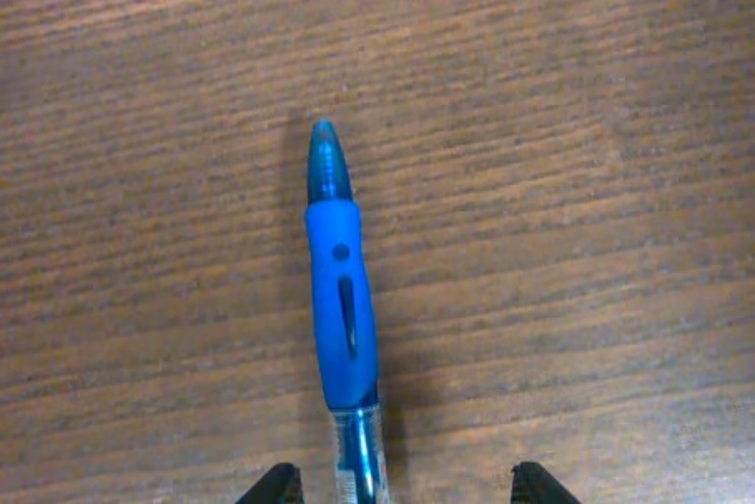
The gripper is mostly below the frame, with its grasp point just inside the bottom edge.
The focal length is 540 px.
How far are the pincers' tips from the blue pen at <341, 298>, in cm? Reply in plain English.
Close to 3.7 centimeters.
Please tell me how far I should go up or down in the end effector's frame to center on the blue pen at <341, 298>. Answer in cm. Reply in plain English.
It's 2.7 centimeters up in the gripper's frame.
